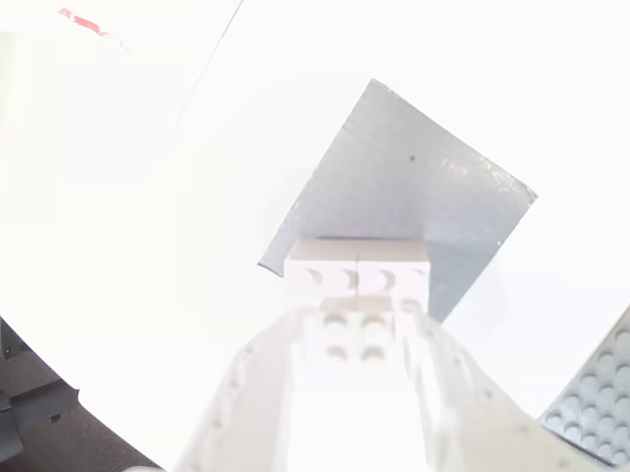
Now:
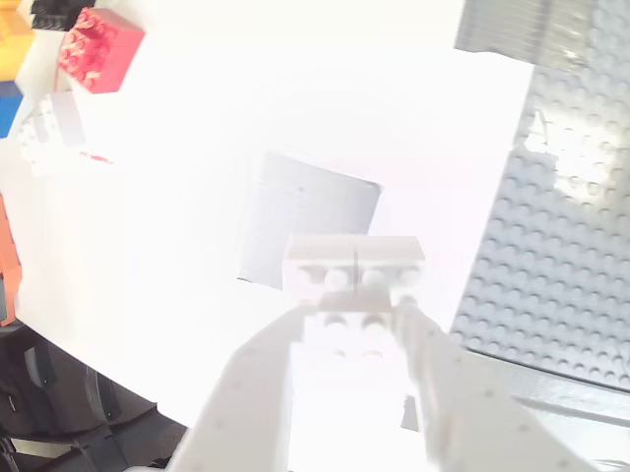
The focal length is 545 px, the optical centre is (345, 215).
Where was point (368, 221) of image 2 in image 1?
[500, 240]
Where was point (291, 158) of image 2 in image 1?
[410, 105]
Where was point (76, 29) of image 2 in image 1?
out of view
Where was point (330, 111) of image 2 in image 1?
[497, 55]
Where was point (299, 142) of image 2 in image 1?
[432, 84]
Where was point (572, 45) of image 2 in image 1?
out of view
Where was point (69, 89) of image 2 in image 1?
out of view
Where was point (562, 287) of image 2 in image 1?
out of view
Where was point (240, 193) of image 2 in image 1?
[300, 134]
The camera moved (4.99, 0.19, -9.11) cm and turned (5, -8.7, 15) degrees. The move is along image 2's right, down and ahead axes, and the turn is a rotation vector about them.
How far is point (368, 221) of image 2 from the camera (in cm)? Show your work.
Same point in image 1: (500, 240)
Lens distortion: too large to triangulate
Estimated depth ≈ 21.2 cm
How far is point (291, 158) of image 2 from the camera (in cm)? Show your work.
Same point in image 1: (410, 105)
Lens distortion: small
Without the rotation = (410, 105) rotated by (-5, 8.7, -15) degrees = (468, 127)
Disparity in x = 468 − 291 = 177 px
Pixels from centre = 468 − 345 = 123 px
Depth = (focal length × move right − pixels from centre × move ahead) / disparity = (545 × 4.99 − 123 × (-9.11)) / 177 = (2719.55 − (-1120.53)) / 177 = 3840.08 / 177 = 21.7 cm
